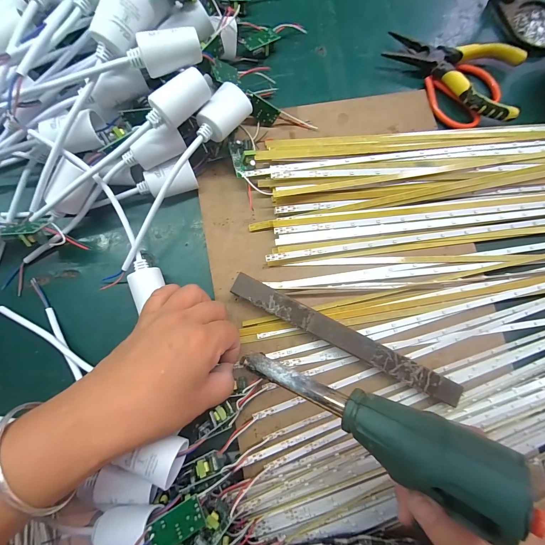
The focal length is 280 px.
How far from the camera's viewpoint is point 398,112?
305 mm

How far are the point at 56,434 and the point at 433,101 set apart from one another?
42.6cm

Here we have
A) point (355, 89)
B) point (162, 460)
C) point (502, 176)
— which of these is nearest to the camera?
point (162, 460)

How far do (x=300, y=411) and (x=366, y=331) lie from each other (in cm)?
9.4

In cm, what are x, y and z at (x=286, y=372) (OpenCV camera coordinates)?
(1.0, 7.4, 20.8)

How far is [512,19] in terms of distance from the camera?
1.061 ft

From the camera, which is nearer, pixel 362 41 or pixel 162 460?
pixel 162 460

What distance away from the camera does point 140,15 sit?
20.7 cm

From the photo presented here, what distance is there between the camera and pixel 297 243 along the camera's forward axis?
0.873 ft

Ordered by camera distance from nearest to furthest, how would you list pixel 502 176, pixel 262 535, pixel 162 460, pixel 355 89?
pixel 162 460
pixel 262 535
pixel 502 176
pixel 355 89

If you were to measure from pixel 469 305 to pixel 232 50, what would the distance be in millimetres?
345

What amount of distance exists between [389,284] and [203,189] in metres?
0.204

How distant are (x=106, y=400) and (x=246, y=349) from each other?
11.8 cm

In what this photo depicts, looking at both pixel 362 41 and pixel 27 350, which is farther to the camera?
pixel 362 41

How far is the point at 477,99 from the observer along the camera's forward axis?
0.293m

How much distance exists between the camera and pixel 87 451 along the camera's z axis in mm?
149

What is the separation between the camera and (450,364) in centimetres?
26.3

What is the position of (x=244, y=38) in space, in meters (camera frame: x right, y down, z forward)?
(-0.029, -0.246, 0.297)

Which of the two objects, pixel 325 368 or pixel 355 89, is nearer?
pixel 325 368

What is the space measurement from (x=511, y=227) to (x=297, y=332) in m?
0.241

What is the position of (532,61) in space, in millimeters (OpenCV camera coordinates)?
(304, -247, 329)

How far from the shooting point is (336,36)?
319 millimetres

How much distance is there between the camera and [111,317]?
26.2 centimetres
